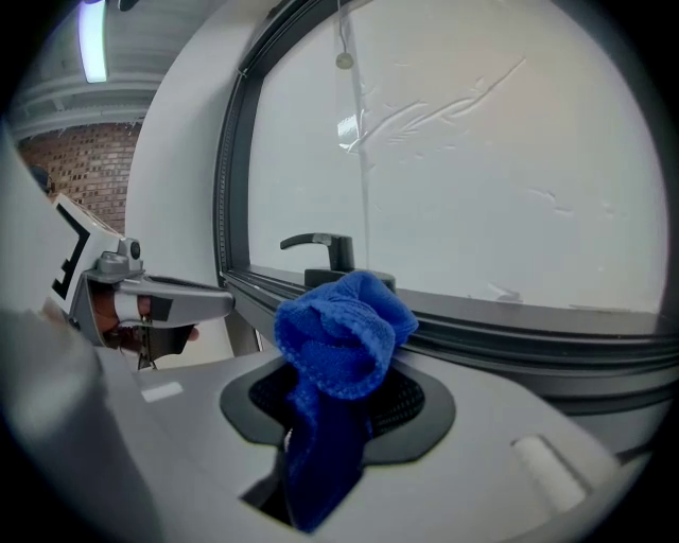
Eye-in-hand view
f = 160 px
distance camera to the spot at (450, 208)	5.1 inches
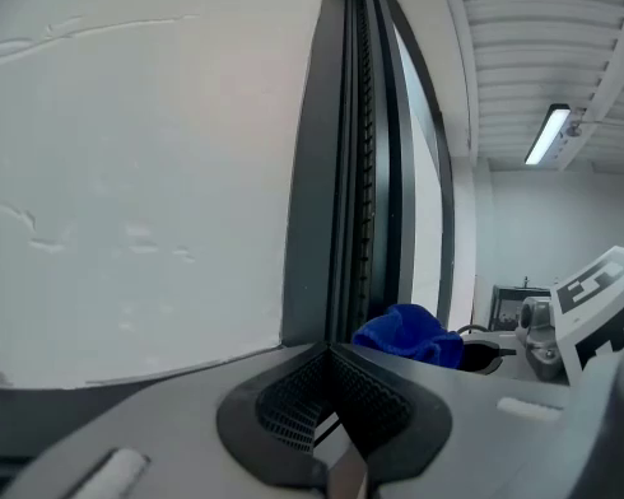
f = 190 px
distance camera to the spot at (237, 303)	5.8 inches
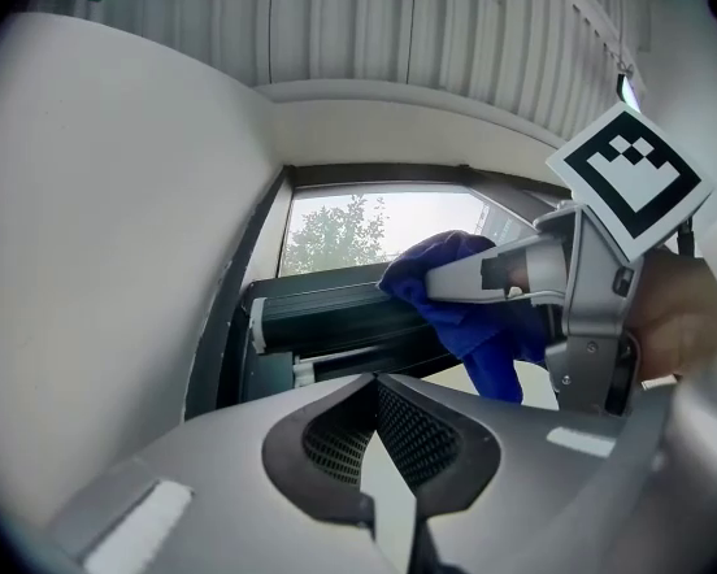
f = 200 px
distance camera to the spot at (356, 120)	27.5 inches
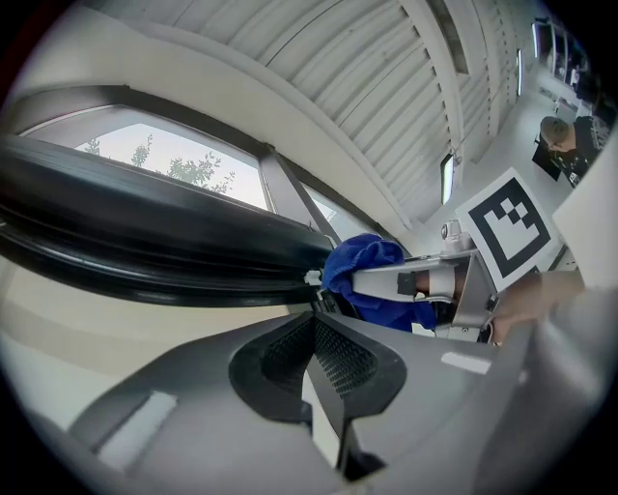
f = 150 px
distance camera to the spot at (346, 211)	52.3 inches
